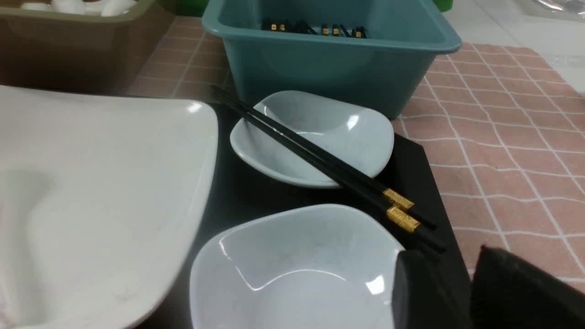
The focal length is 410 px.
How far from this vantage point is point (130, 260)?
0.870 feet

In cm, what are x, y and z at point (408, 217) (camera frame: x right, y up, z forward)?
(7.2, -3.1, 28.0)

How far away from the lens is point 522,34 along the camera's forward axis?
2.195ft

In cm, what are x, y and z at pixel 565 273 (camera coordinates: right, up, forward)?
(19.1, -7.4, 30.2)

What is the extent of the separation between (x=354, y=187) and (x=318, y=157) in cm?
4.2

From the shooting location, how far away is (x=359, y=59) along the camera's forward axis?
0.364m

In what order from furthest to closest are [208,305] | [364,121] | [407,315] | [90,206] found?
[364,121], [90,206], [208,305], [407,315]

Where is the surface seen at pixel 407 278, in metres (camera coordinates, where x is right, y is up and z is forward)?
(0.024, -0.024, 0.095)

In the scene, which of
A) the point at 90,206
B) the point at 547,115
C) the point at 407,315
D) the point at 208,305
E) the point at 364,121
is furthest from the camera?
the point at 547,115

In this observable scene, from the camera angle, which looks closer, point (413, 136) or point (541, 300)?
point (541, 300)

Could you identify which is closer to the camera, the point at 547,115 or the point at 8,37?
the point at 8,37

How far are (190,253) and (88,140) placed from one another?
6.26 inches

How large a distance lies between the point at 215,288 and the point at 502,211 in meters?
0.246

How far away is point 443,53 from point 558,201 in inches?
6.43

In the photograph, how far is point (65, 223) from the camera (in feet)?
0.934

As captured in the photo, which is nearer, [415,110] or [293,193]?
[293,193]

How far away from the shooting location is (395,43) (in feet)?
1.169

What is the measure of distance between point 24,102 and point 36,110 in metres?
0.014

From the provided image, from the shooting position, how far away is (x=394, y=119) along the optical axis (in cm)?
44.1

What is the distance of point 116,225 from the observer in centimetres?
28.6

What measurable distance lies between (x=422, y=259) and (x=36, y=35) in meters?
0.391

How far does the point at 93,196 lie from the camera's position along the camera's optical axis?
0.306 meters

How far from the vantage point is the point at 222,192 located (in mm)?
319
